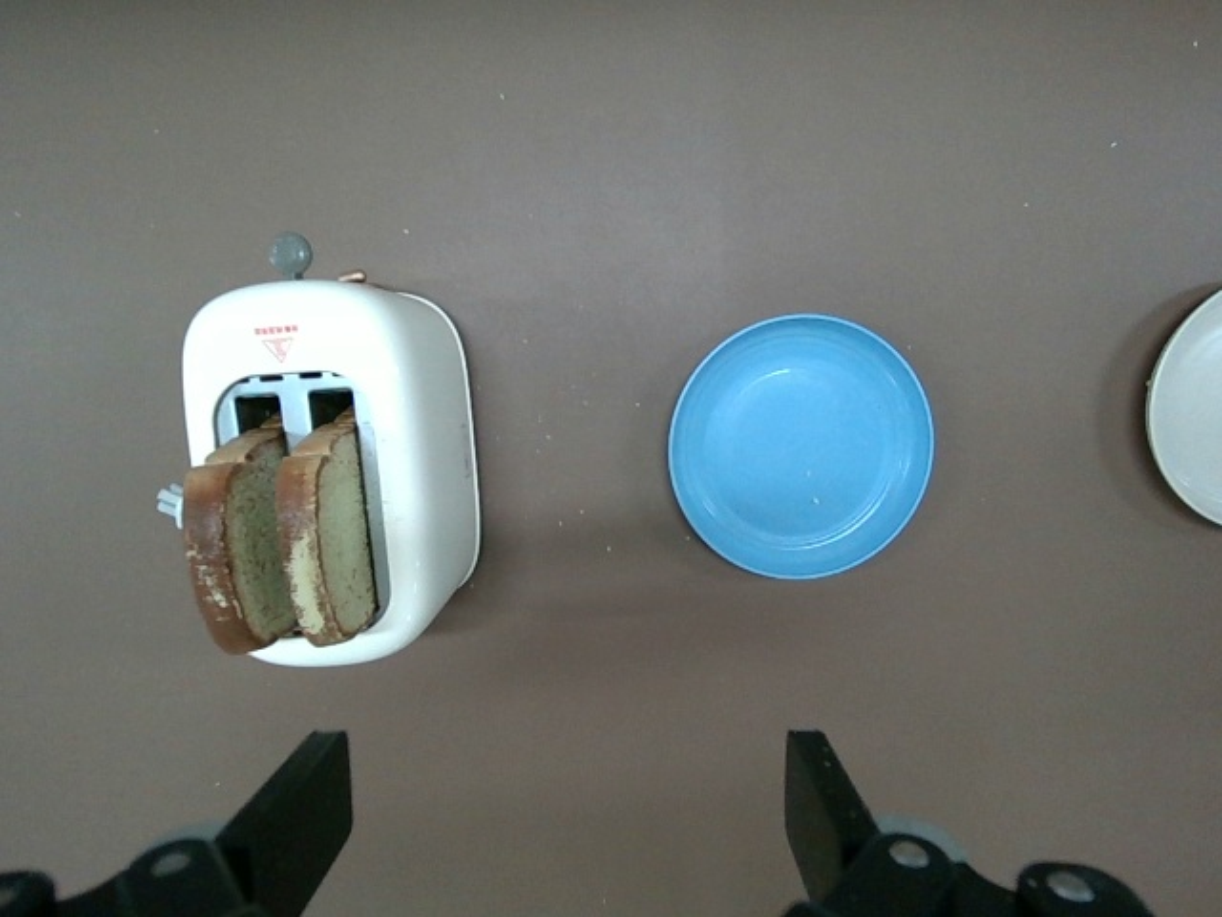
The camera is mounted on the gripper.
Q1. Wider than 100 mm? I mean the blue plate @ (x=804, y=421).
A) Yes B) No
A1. A) Yes

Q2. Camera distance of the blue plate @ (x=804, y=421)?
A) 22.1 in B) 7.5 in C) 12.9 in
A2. A) 22.1 in

